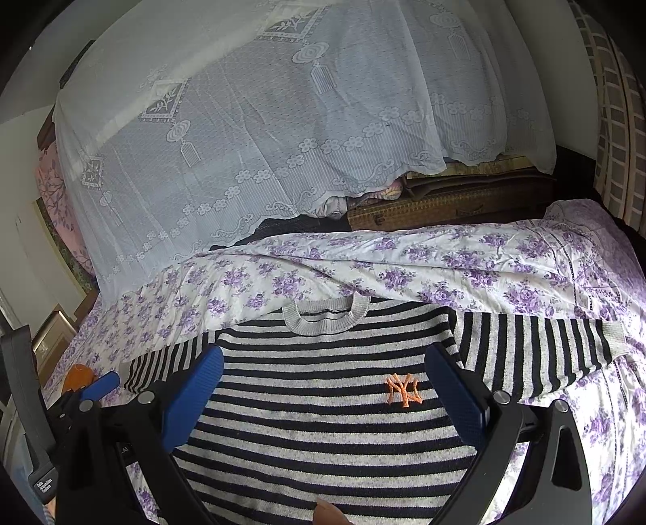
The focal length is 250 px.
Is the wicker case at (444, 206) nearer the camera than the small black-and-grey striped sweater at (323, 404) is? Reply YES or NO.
NO
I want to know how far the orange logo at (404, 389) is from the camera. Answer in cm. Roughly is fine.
27 centimetres.
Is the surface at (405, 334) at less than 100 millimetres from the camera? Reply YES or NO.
NO
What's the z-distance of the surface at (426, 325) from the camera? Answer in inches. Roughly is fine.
13 inches or so.
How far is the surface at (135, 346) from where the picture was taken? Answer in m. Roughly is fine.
I'd estimate 0.49 metres.
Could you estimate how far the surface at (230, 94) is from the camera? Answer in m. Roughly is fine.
Depth: 0.52 metres.
